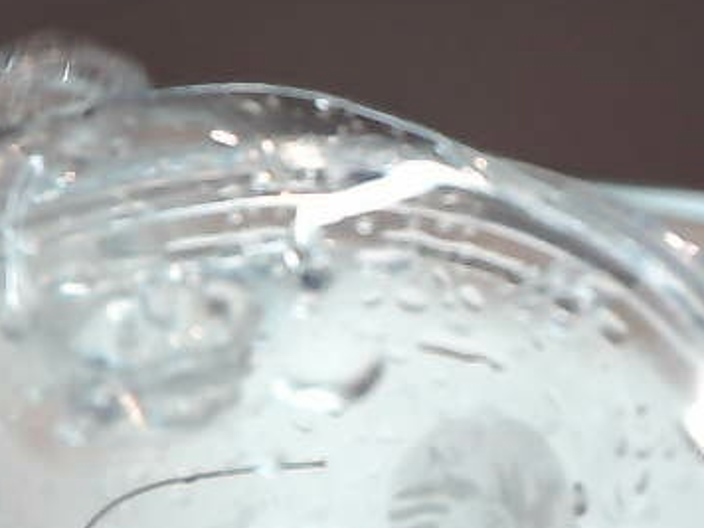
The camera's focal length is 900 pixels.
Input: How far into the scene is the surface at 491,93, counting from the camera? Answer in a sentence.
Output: The surface at 491,93 sits 19.3 inches from the camera.
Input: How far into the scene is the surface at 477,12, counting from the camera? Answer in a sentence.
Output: The surface at 477,12 sits 18.3 inches from the camera.
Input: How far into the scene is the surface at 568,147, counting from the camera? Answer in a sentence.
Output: The surface at 568,147 sits 19.0 inches from the camera.
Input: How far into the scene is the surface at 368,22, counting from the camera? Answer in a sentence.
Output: The surface at 368,22 sits 20.1 inches from the camera.
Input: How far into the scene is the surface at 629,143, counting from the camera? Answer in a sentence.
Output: The surface at 629,143 sits 18.1 inches from the camera.
